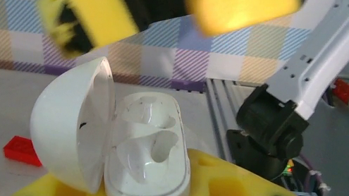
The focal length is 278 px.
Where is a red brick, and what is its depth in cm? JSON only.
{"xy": [22, 150], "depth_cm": 42.7}
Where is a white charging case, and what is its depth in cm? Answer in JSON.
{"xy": [146, 157], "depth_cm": 6.4}
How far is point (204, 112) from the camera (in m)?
0.60
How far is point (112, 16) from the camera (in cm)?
14.5
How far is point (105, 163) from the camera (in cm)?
6.3
